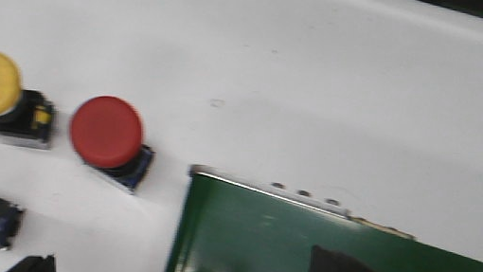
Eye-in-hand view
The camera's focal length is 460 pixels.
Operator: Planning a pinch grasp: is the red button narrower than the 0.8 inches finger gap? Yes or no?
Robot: No.
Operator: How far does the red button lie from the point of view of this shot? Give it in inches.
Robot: 9.4
